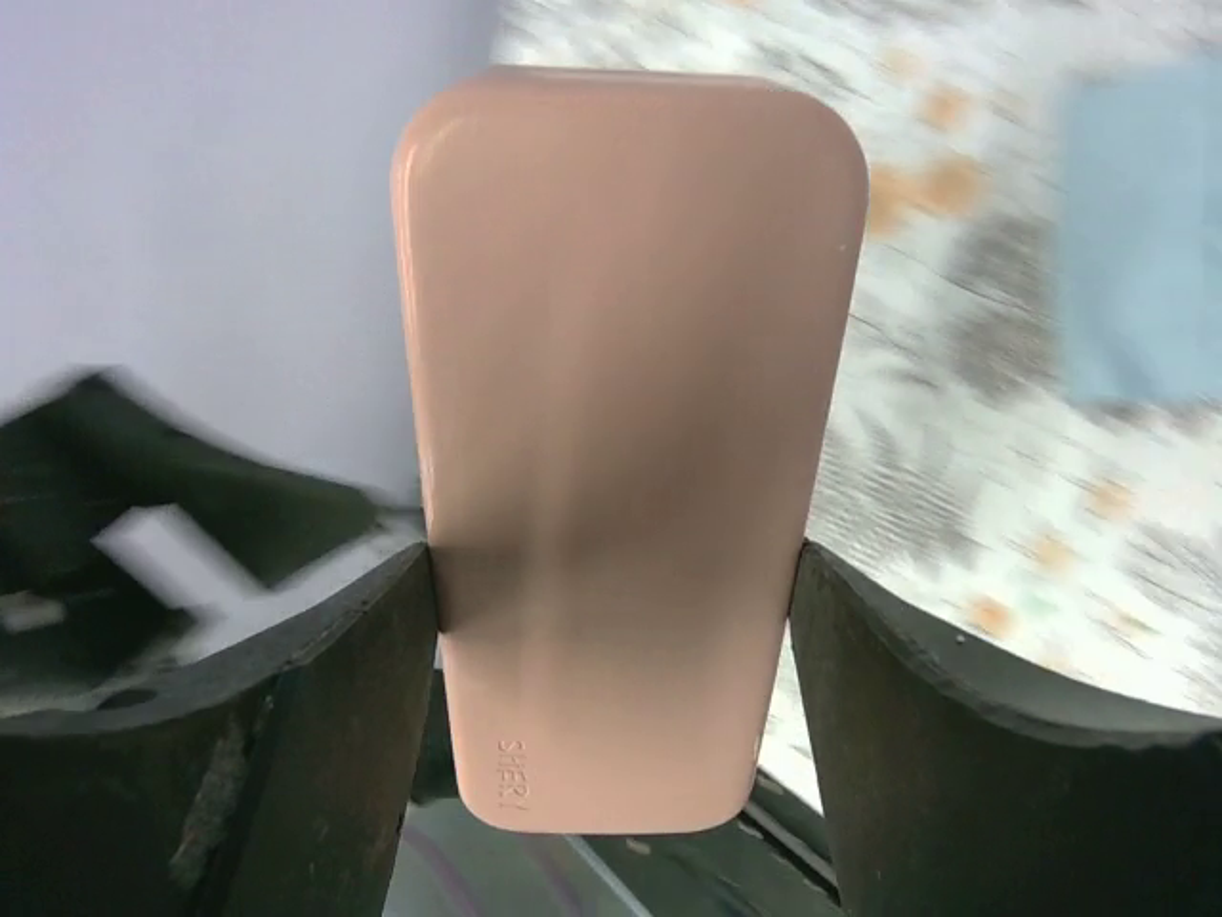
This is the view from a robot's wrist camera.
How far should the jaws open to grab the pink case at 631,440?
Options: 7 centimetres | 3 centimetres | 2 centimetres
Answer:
7 centimetres
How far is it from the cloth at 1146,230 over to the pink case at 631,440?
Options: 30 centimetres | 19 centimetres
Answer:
30 centimetres
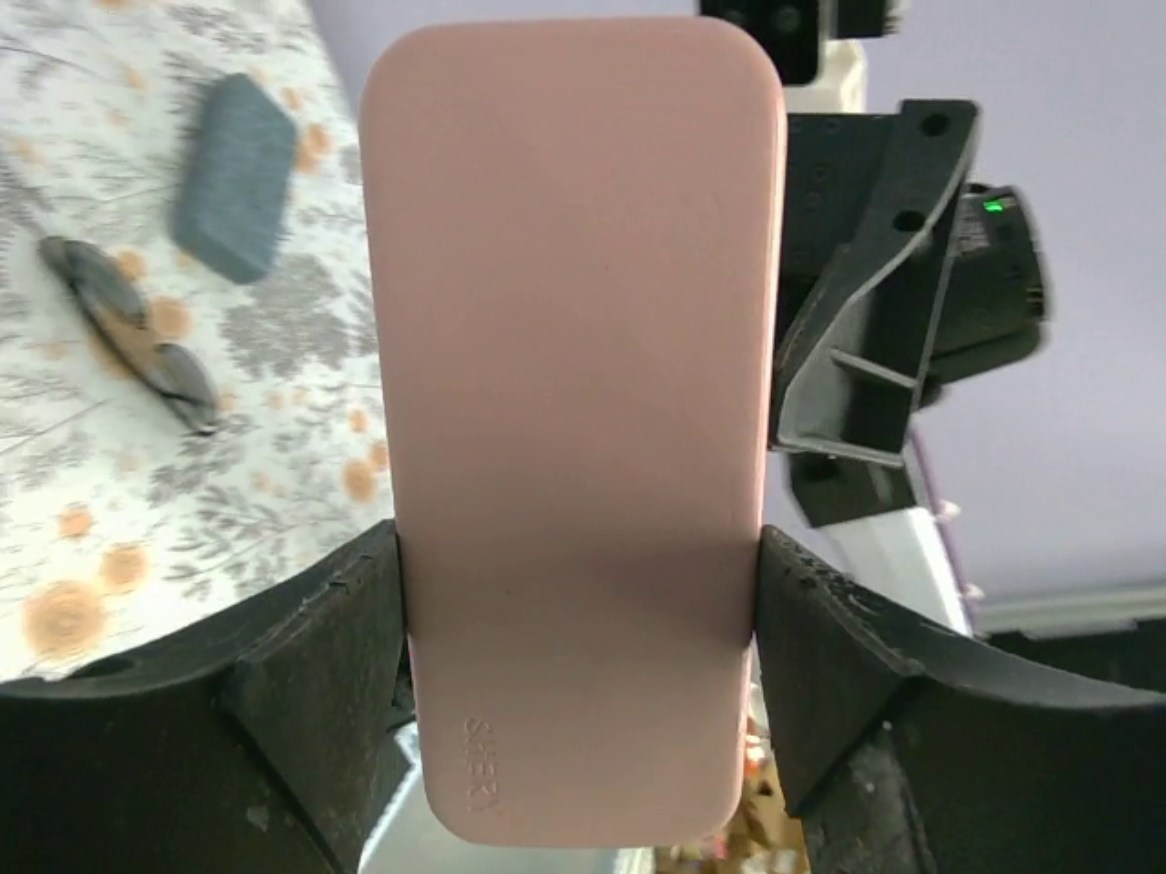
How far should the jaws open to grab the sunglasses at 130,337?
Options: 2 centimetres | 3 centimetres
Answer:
3 centimetres
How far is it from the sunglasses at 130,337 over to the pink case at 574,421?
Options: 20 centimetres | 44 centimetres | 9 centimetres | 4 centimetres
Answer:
44 centimetres
